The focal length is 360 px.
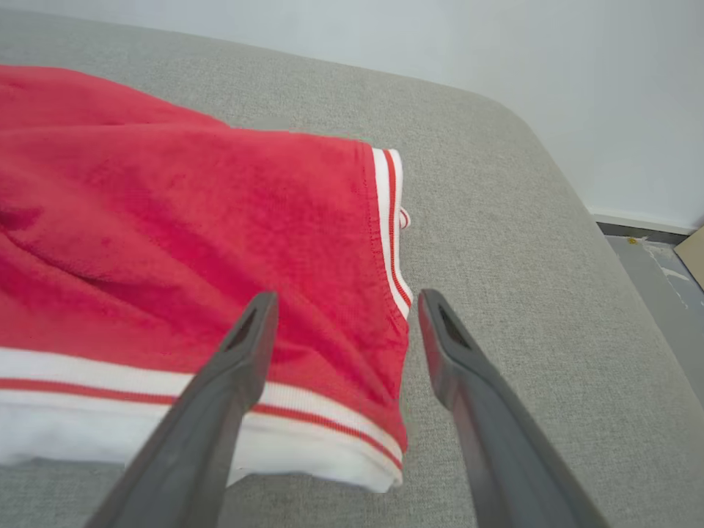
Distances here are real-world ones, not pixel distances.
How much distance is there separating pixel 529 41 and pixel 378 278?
0.570 metres

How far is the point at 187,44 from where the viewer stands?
1.088ft

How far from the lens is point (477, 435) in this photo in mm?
68

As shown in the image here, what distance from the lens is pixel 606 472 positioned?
0.169 metres

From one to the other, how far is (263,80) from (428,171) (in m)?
0.160

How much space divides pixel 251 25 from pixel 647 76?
64.2 centimetres

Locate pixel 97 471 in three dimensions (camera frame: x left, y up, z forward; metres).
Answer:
(0.097, -0.079, 0.129)

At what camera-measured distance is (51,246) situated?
0.473 feet

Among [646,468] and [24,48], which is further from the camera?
[24,48]

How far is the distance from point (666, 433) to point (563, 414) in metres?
0.076

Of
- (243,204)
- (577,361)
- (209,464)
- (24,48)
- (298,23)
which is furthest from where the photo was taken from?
(298,23)

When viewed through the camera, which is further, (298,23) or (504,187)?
(298,23)

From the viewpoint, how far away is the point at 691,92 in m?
0.621

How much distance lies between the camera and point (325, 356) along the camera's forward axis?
159 mm

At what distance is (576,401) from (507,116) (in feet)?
1.178

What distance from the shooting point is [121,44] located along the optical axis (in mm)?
301

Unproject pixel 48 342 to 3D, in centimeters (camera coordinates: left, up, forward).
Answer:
(11.1, -2.8, 12.9)

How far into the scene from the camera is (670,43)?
0.559m

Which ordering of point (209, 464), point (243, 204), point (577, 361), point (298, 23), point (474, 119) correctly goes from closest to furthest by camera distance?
point (209, 464) → point (243, 204) → point (577, 361) → point (474, 119) → point (298, 23)

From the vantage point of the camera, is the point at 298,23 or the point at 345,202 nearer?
the point at 345,202

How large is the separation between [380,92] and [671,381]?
0.337 m

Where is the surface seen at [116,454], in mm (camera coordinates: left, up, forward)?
(82, -66, 120)

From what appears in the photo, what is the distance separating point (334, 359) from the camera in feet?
0.519
